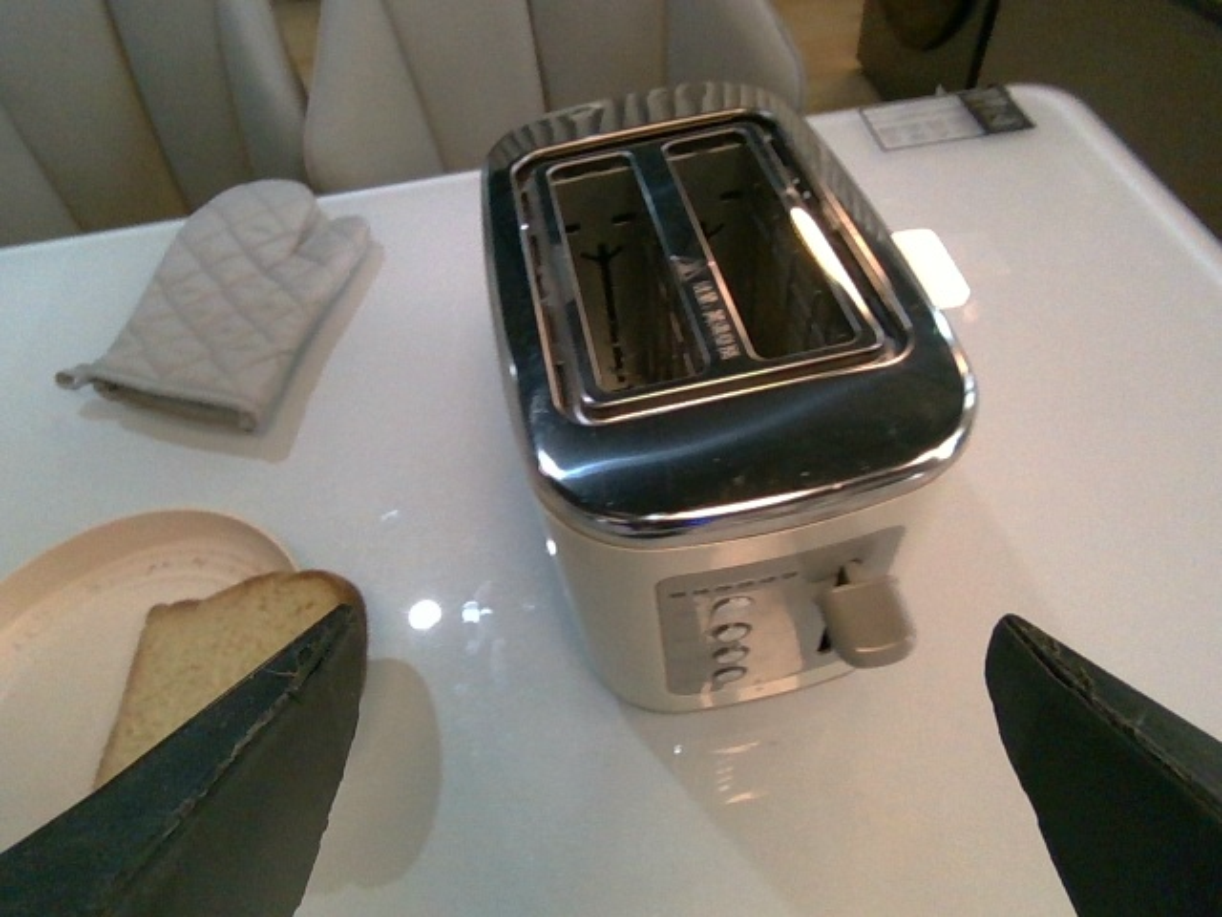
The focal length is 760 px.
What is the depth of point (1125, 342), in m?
0.499
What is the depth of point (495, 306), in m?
0.296
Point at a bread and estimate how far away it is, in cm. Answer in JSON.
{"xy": [201, 644], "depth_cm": 37.7}
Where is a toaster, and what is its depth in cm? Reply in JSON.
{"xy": [739, 390], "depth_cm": 24.4}
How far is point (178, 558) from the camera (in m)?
0.445
